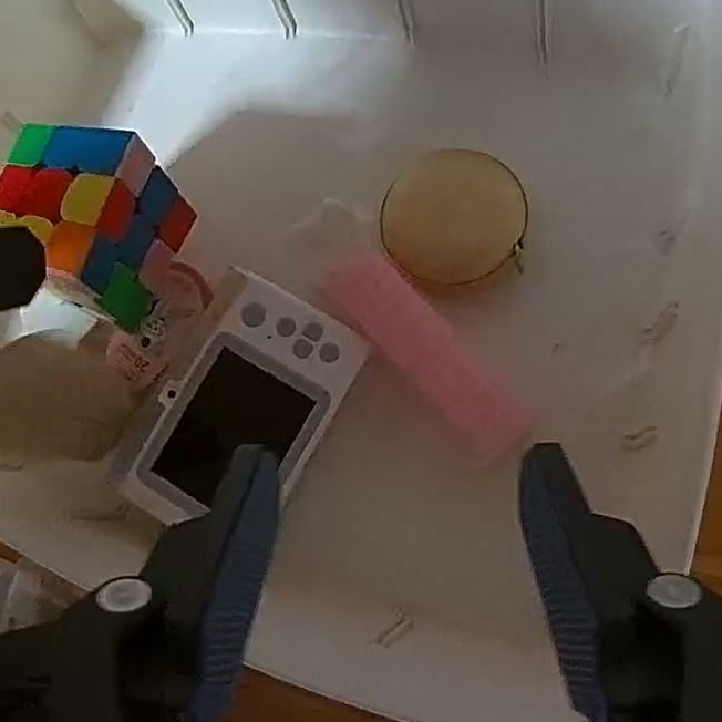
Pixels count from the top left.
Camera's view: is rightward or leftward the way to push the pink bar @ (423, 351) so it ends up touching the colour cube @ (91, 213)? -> leftward
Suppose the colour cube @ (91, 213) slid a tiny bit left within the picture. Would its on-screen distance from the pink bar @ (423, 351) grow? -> yes
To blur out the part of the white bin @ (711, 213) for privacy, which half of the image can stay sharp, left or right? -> left
